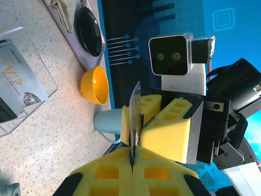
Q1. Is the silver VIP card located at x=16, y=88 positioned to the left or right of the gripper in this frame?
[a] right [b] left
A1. b

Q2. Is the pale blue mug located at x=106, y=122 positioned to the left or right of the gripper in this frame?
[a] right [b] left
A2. b

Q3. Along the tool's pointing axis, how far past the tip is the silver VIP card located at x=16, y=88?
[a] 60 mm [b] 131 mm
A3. b

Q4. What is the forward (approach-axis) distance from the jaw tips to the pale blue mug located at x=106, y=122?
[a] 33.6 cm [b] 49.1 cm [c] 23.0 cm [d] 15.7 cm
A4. a

